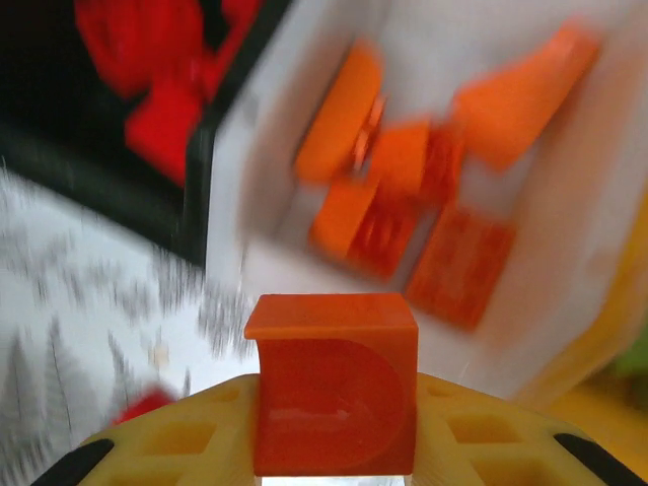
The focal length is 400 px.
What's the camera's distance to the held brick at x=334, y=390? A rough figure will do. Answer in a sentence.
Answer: It's about 8 cm away.
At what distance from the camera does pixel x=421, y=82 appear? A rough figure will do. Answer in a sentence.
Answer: The camera is 20 cm from pixel x=421, y=82.
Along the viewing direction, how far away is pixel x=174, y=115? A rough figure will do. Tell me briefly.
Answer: Close to 17 cm.
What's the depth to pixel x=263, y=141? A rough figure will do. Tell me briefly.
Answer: Around 13 cm.
